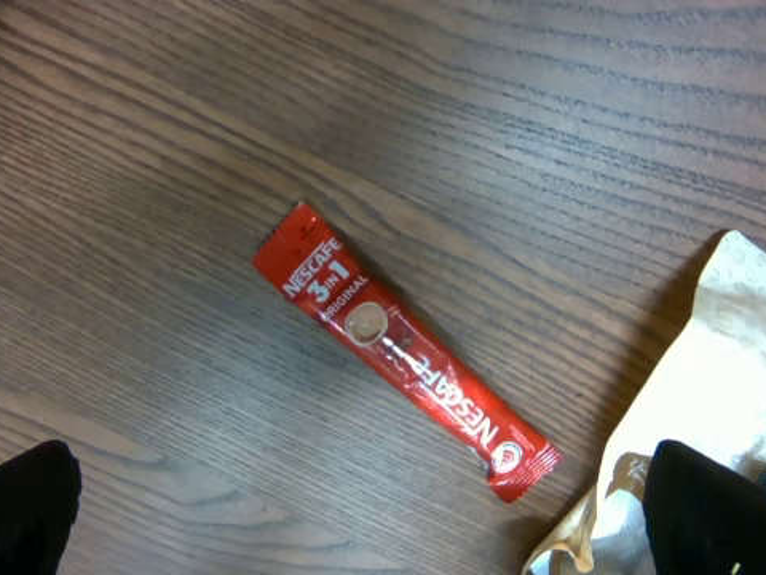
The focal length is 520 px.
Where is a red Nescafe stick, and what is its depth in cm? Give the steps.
Position in the image: (305, 261)
Opposite edges: (275, 230), (532, 482)
Span in the image = √((532 − 275)² + (482 − 230)²) = 360 px
Real span ≈ 15.5 cm
Distance = focal length × real span / span in the image = 520 × 15.5 / 360 = 22.4 cm
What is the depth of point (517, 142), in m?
0.20
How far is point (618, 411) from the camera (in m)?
0.22
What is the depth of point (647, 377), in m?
0.22
